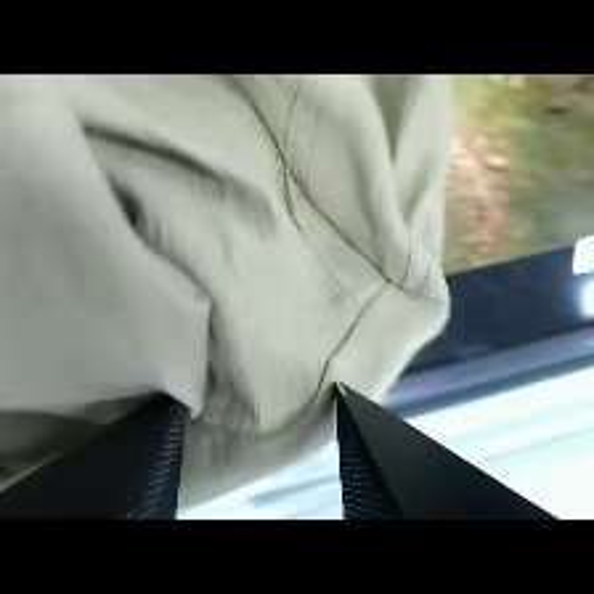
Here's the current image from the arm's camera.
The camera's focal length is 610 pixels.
If I'm looking through this camera, how far away is the spot at pixel [526, 274]?
[1] 0.226m
[2] 0.043m
[3] 0.075m
[4] 0.130m
[1]
Depth estimate for the spot at pixel [563, 428], please.
[1] 0.068m
[2] 0.137m
[3] 0.275m
[3]
Determine whether the spot at pixel [499, 346] or the spot at pixel [542, 483] is closer to the camera.
[1] the spot at pixel [499, 346]
[2] the spot at pixel [542, 483]
[1]
Say the depth of the spot at pixel [529, 462].
[1] 0.182m
[2] 0.429m
[3] 0.279m
[4] 0.659m
[3]
